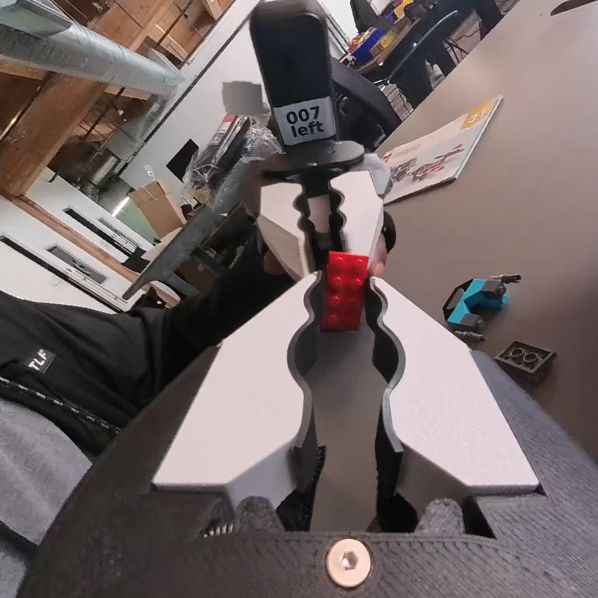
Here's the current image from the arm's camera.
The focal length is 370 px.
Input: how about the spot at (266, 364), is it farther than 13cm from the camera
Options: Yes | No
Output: No
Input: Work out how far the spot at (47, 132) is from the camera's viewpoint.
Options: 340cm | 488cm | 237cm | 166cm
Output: 488cm
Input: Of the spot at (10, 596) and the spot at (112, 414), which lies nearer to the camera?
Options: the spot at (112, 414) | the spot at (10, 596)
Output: the spot at (10, 596)
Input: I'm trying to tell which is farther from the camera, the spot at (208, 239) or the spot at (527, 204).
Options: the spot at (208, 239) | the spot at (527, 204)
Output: the spot at (208, 239)
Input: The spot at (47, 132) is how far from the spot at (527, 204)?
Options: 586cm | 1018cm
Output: 586cm
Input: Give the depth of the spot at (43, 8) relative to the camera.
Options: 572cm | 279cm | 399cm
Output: 279cm
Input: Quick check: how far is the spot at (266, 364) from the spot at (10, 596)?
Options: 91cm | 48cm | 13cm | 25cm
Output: 25cm
